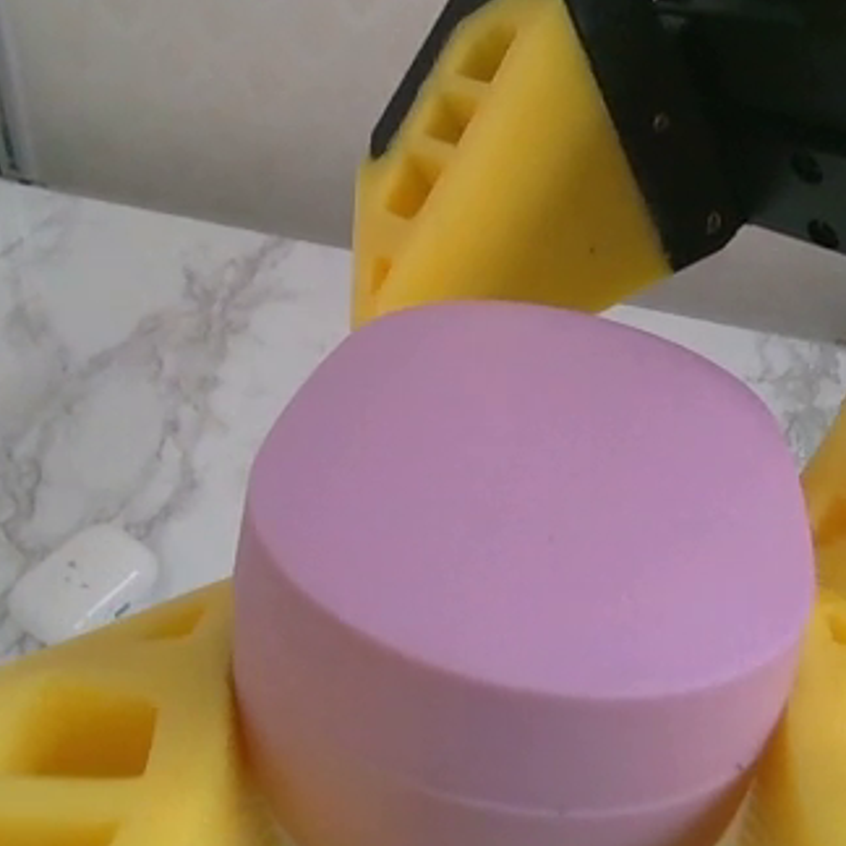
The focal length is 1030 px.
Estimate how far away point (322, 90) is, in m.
0.717
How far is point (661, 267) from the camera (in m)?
0.183
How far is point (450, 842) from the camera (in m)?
0.062
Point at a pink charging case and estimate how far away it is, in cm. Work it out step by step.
Pixel: (526, 565)
Opposite edges: (239, 553), (786, 690)
Size in the image = sqrt((786 - 239)^2 + (690 - 553)^2) = 564 px
Real size: about 3.7 cm
Depth = focal length * real size / size in the image = 1030 * 3.7 / 564 = 6.8 cm
